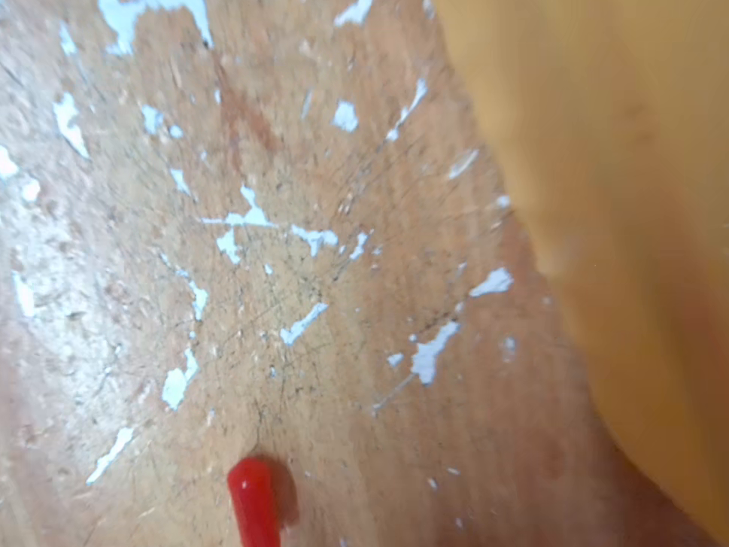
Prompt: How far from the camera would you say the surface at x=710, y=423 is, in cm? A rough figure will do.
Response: 14 centimetres

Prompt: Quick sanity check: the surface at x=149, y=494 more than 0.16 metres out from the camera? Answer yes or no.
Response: no

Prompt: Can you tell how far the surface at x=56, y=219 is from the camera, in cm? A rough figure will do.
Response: 11 centimetres

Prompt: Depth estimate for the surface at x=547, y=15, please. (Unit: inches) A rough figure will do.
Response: 5 inches

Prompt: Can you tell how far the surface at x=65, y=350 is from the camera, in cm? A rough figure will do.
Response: 12 centimetres

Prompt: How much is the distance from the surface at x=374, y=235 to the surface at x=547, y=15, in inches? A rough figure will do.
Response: 2 inches

